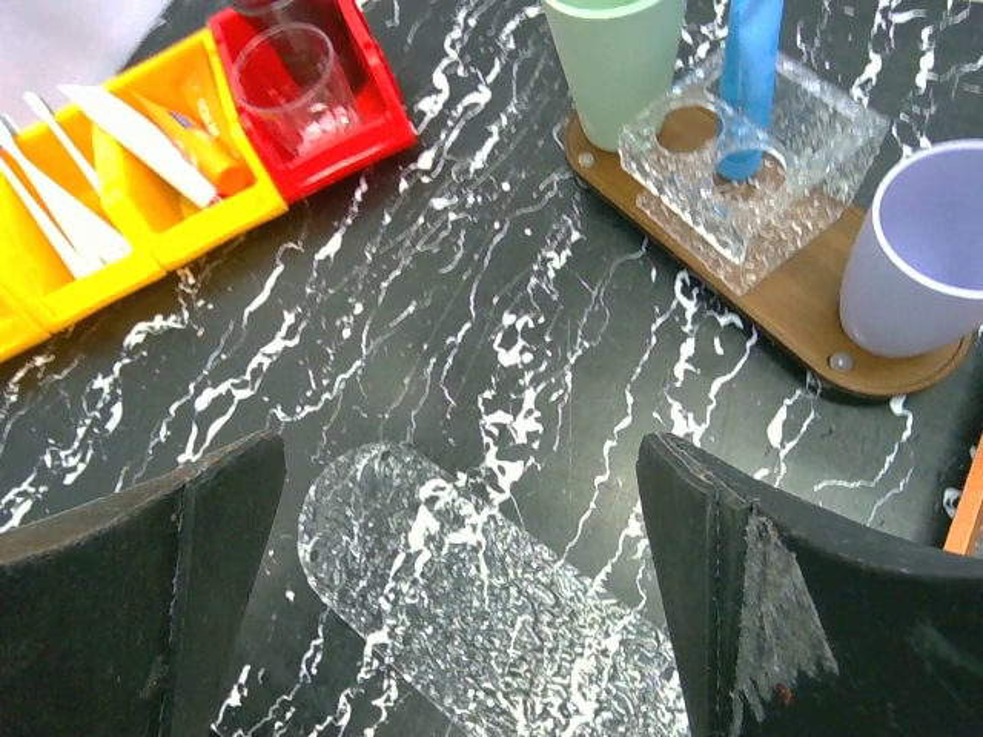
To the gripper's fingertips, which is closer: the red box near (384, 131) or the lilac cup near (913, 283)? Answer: The lilac cup.
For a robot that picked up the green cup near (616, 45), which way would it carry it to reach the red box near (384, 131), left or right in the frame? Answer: Left.
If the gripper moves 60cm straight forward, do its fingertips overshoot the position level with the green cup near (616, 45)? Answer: Yes.
